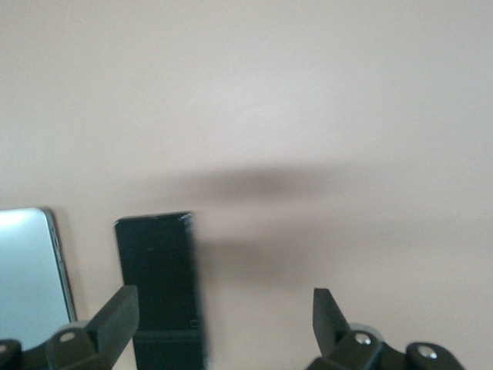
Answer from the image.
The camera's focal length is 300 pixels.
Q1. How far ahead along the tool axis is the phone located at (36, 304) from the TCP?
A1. 0.117 m or so.

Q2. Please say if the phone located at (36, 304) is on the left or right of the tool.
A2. Left.

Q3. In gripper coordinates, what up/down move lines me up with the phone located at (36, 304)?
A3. You'd move 0.068 m down.

